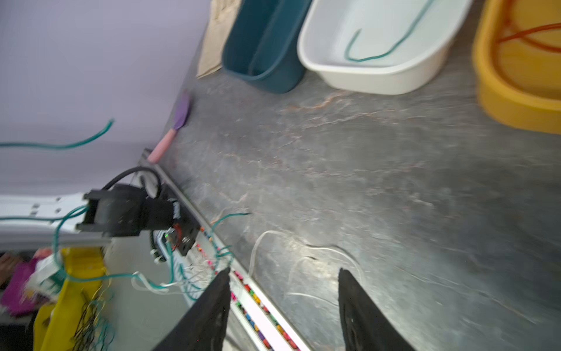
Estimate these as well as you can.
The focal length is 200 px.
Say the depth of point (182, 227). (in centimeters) 41.0
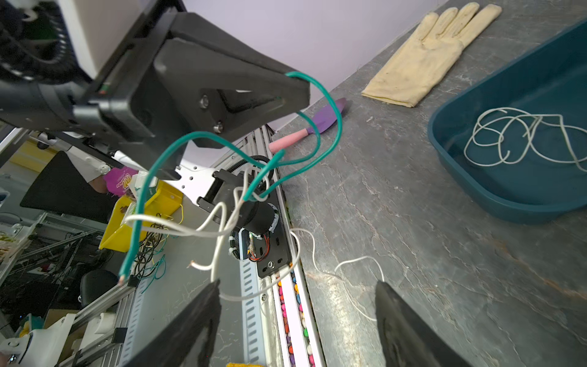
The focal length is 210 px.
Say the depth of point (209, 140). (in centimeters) 14.5
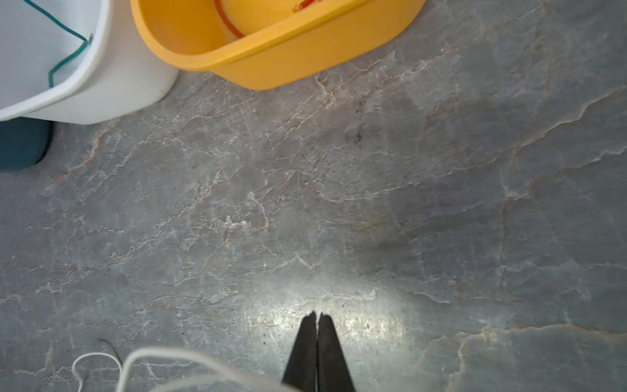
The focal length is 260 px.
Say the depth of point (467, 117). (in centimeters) 13.8
